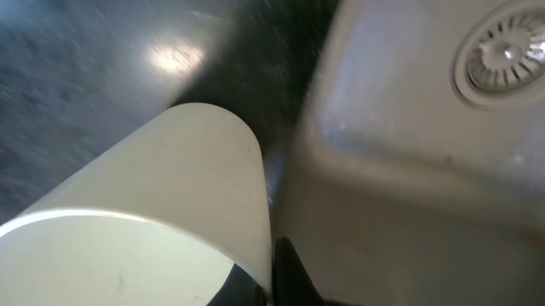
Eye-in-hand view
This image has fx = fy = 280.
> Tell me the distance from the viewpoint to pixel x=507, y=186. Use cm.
Close to 14.2 centimeters.
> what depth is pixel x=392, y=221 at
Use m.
That's 0.164 meters.
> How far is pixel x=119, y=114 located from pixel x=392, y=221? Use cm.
Roughly 16.1 centimeters.
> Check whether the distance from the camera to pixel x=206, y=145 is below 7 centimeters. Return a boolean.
False
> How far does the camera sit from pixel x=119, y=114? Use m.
Somewhere near 0.140 meters.
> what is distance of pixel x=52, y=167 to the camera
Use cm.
It's roughly 16.6 centimeters from the lens.
